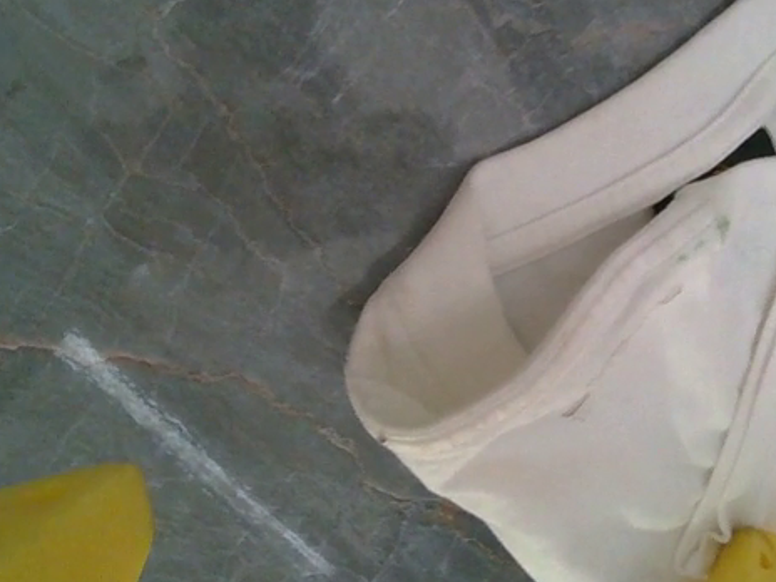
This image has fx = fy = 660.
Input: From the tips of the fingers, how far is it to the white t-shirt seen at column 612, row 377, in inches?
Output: About 3.9 in
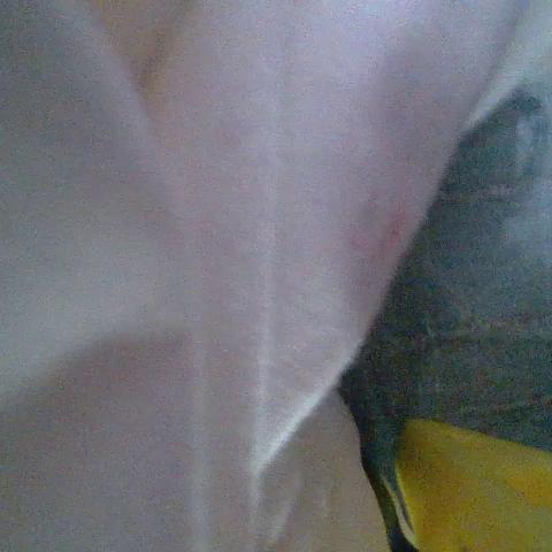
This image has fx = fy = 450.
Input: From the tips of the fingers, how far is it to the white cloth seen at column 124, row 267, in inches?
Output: About 1.8 in
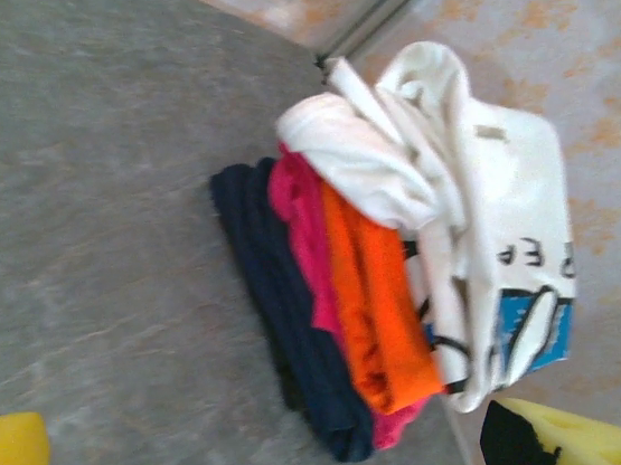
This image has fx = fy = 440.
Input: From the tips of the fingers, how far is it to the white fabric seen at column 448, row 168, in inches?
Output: About 9.0 in
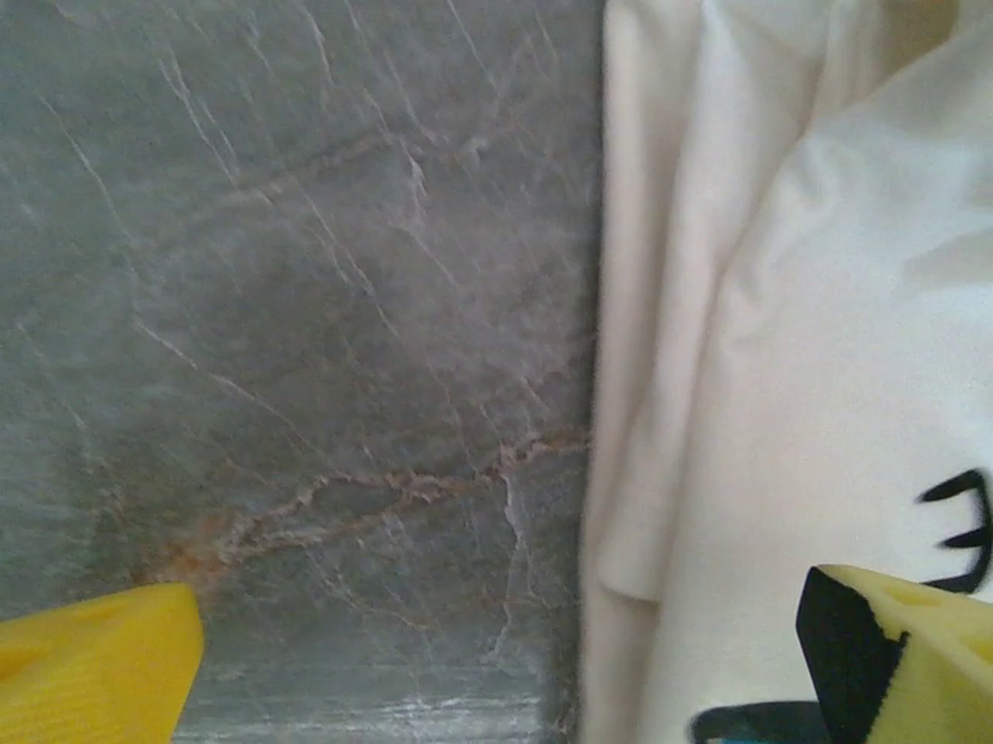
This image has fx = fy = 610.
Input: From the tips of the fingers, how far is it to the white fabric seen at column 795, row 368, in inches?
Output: About 3.3 in
